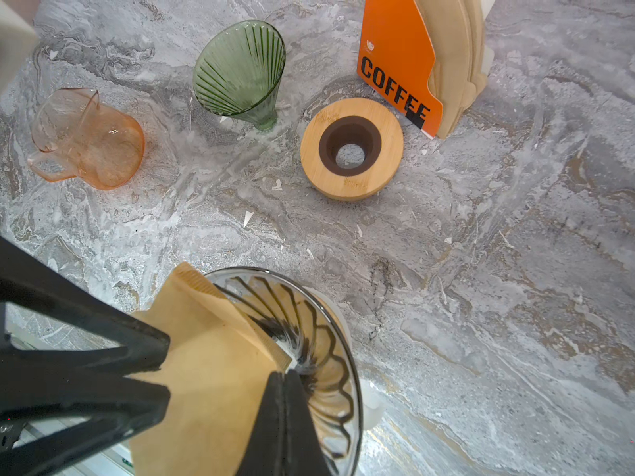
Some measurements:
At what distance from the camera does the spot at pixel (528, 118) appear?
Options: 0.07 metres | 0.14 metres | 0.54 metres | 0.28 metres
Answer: 0.28 metres
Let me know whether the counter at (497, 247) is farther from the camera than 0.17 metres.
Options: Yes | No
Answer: Yes
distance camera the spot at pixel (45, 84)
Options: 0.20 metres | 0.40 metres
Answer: 0.40 metres
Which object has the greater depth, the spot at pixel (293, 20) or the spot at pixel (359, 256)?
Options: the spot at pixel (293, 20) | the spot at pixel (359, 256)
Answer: the spot at pixel (293, 20)
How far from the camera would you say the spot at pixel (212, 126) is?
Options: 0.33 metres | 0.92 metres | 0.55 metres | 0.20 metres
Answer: 0.33 metres
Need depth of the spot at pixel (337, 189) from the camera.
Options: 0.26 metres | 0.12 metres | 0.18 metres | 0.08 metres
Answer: 0.26 metres
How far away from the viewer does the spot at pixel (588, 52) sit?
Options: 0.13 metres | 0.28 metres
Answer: 0.28 metres
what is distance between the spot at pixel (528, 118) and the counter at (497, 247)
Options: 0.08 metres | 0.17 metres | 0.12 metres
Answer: 0.12 metres
